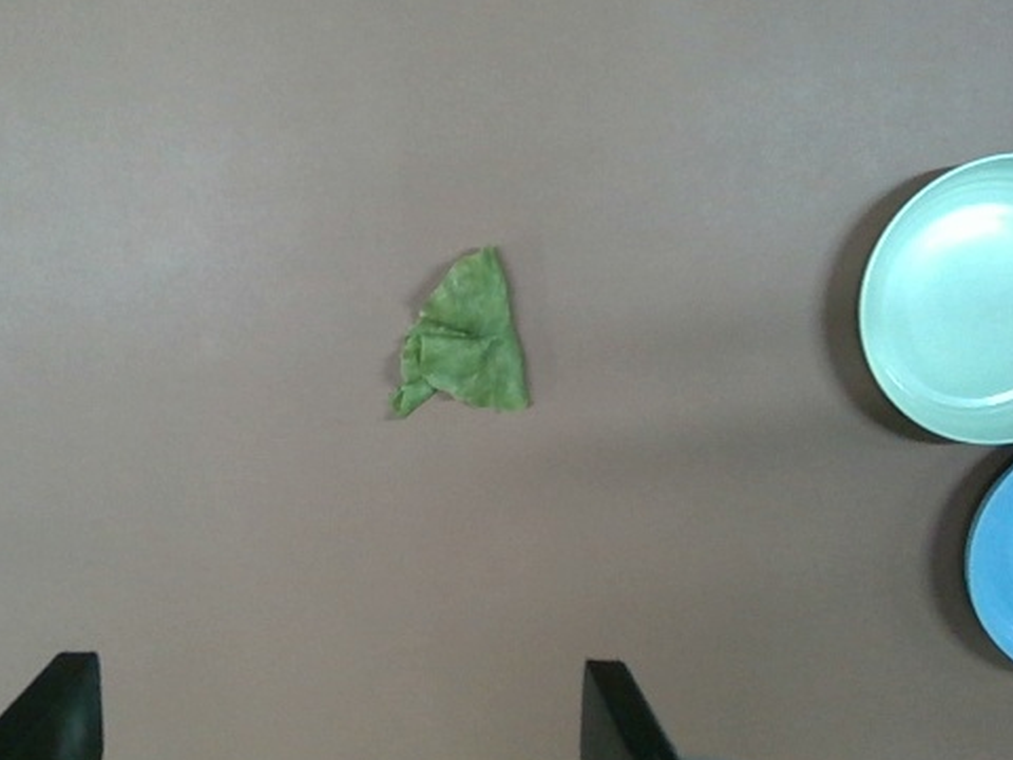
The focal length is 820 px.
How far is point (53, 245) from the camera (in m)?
0.571
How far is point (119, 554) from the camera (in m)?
0.600
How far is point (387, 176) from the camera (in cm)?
56.4
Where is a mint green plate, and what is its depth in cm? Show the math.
Position in the image: (963, 286)
Opposite edges: (961, 167), (961, 440)
Size in pixels = 440 − 167 = 273 px
Actual size ≈ 18.5 cm
Depth = focal length × actual size ÷ size in pixels = 820 × 18.5 ÷ 273 = 55.6 cm
